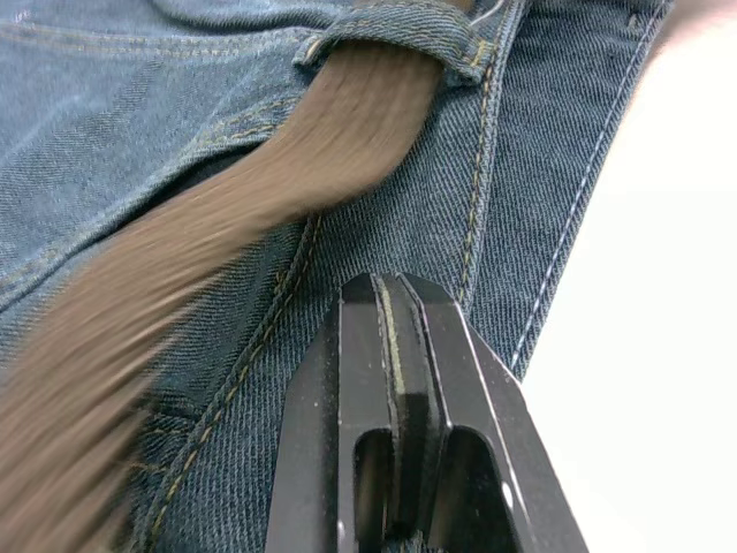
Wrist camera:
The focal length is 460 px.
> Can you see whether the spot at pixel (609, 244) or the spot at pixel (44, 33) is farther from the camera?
The spot at pixel (44, 33).
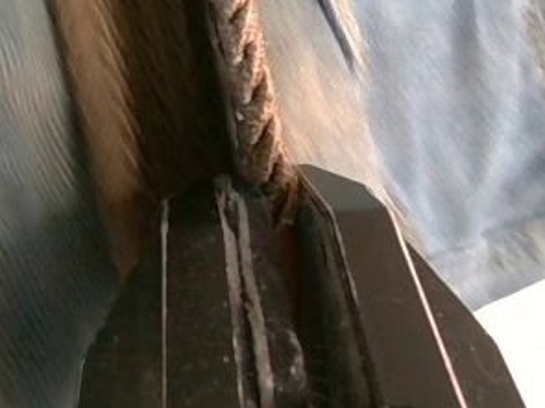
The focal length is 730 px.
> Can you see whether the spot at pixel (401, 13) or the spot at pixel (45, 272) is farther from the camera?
The spot at pixel (401, 13).
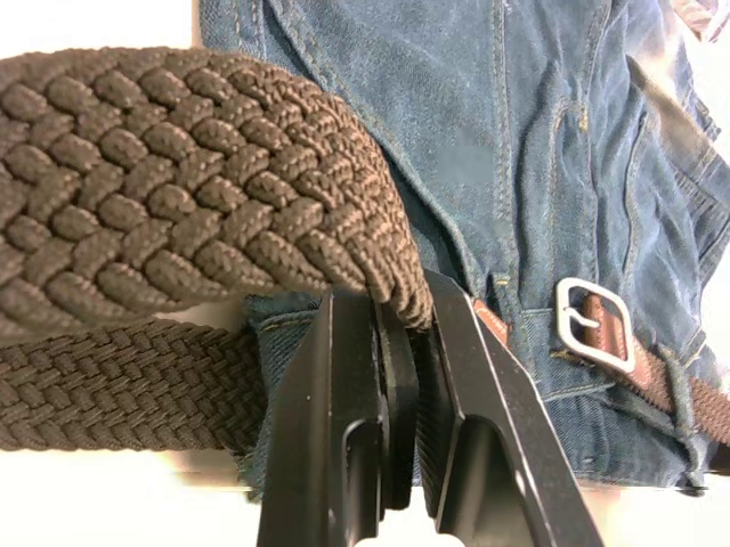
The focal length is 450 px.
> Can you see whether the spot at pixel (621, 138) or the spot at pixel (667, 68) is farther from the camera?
The spot at pixel (667, 68).
